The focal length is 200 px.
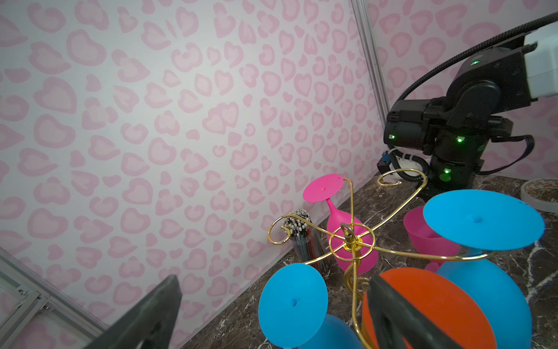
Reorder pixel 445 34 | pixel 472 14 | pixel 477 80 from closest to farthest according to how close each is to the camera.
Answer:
pixel 477 80 → pixel 472 14 → pixel 445 34

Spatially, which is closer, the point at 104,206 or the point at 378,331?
the point at 378,331

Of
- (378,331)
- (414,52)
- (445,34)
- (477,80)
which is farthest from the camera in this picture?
(414,52)

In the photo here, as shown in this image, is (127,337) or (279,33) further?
(279,33)

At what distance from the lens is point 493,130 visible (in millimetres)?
250

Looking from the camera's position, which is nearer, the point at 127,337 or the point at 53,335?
the point at 127,337

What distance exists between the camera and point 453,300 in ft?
0.469

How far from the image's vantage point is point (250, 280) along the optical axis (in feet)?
2.334

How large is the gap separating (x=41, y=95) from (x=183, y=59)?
318 millimetres

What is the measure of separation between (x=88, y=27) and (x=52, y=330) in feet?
2.227

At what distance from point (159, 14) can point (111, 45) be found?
0.140m

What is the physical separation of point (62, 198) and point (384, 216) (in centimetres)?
90.7

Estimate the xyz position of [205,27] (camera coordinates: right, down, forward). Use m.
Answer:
(-0.183, -0.382, 0.542)

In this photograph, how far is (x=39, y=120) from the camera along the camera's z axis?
17.45 inches

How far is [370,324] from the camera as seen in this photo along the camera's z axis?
0.150m

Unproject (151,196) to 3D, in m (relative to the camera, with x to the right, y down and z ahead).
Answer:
(-0.341, 0.058, 0.557)

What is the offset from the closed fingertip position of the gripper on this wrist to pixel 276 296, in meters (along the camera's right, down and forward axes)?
(0.006, 0.072, 0.116)

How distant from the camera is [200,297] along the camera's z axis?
662mm

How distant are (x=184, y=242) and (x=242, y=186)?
0.241 m

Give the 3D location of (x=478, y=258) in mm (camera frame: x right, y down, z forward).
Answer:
(169, 64, 159)

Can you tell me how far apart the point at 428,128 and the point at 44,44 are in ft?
2.541

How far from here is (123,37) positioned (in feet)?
1.569

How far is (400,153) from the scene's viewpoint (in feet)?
1.243

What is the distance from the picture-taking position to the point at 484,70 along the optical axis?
0.215m

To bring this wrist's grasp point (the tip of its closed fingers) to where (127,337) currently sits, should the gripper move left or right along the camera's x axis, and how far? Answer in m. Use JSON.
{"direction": "left", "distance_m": 0.045}

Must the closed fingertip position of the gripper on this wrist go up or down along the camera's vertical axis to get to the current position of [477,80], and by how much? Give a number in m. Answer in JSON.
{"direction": "up", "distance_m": 0.151}

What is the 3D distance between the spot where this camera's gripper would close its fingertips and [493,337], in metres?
0.146
